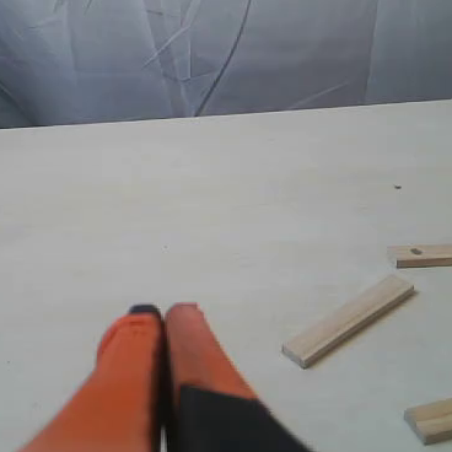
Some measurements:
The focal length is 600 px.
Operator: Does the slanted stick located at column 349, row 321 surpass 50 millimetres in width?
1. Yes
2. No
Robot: 2.
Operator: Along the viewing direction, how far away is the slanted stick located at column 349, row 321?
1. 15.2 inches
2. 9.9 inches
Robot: 1.
